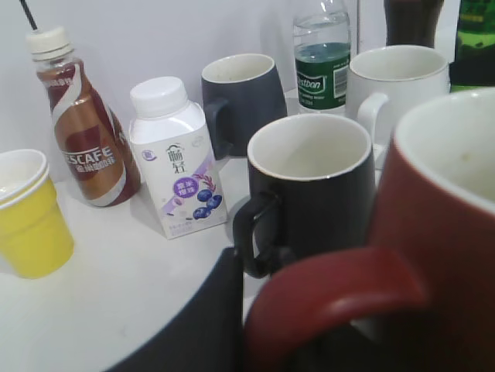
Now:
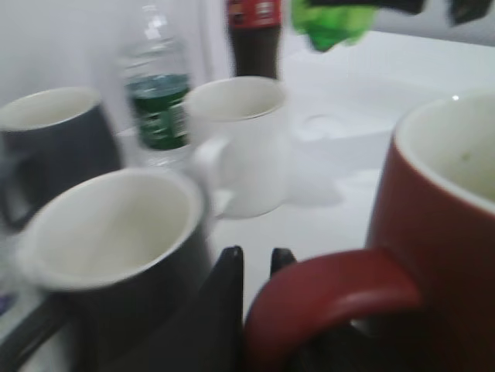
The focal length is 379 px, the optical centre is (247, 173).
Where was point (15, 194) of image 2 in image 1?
[215, 132]
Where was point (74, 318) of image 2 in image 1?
[280, 203]
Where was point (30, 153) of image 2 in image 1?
[227, 101]
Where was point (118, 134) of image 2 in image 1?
hidden
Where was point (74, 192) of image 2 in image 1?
[271, 126]
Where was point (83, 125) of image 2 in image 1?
[265, 83]
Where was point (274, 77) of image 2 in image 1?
[432, 45]
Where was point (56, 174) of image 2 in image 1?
[242, 120]
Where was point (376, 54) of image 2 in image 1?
out of view
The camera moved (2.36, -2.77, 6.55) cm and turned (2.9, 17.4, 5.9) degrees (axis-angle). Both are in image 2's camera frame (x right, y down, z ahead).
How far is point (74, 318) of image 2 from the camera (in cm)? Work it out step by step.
In image 1: (280, 203)
Lens distortion: small
With the camera's turn undone = (280, 203) rotated by (-2.9, -17.4, -5.9) degrees = (168, 226)
Shift in x = 168 − 74 = 94 px
Pixels from centre = 168 − 247 = -79 px
Depth = (focal length × move right − pixels from centre × move ahead) ÷ shift = (379 × 2.36 − (-79) × 6.55) ÷ 94 = (894.44 − (-517.45)) ÷ 94 = 1411.89 ÷ 94 = 15.0 cm
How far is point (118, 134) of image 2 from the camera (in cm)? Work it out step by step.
In image 1: hidden, so can't triangulate
Depth by eye ≈ 44.7 cm
